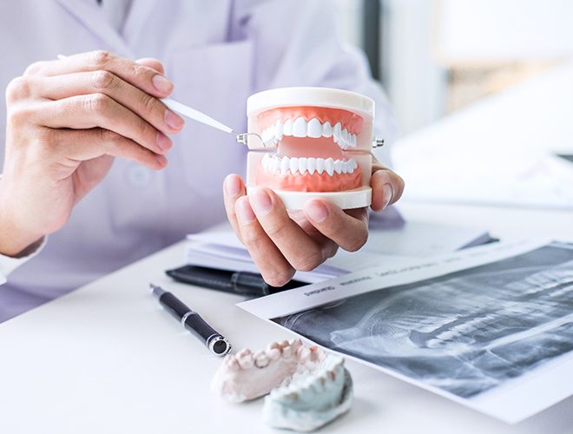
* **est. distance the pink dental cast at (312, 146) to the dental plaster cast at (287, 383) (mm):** 162
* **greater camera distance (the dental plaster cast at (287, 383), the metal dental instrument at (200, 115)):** metal dental instrument
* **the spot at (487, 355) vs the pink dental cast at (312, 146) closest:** spot at (487, 355)
